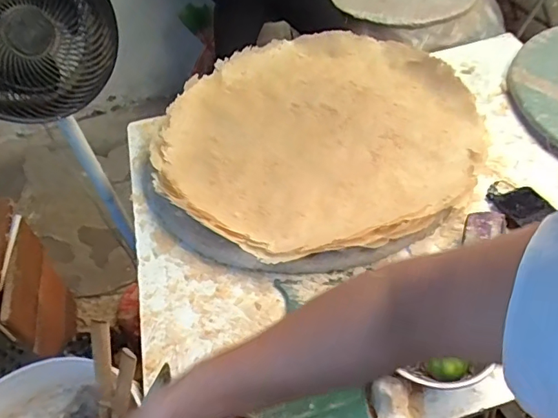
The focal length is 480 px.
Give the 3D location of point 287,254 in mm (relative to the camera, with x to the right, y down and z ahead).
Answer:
(13, 71, 753)

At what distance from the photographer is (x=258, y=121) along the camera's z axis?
102.3 cm

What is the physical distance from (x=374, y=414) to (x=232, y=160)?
52.6 cm

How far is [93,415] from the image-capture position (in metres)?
0.73

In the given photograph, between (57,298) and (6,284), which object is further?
(57,298)

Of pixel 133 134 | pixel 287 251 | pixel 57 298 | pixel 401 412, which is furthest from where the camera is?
pixel 57 298

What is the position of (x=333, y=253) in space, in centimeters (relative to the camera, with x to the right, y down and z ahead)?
(8.6, 7.0, 75.3)

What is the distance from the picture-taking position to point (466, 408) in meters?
0.60

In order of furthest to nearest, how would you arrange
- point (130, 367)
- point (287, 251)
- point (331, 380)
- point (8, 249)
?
point (8, 249), point (287, 251), point (130, 367), point (331, 380)

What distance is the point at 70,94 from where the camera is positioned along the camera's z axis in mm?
853

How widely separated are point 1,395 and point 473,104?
967 millimetres

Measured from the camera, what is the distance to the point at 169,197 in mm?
867

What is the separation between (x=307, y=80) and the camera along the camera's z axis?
1.11 m

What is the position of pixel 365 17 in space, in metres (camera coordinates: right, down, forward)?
(0.314, -0.695, 1.740)

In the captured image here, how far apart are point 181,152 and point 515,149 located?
636 mm

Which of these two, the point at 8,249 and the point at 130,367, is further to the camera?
the point at 8,249

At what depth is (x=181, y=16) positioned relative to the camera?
2.08 m

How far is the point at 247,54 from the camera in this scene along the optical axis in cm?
114.7

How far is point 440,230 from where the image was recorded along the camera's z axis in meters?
0.80

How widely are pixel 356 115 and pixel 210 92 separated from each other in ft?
1.10

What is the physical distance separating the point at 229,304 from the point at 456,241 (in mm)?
385

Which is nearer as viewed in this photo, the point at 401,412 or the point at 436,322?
the point at 436,322

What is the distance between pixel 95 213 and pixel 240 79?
1.04 m
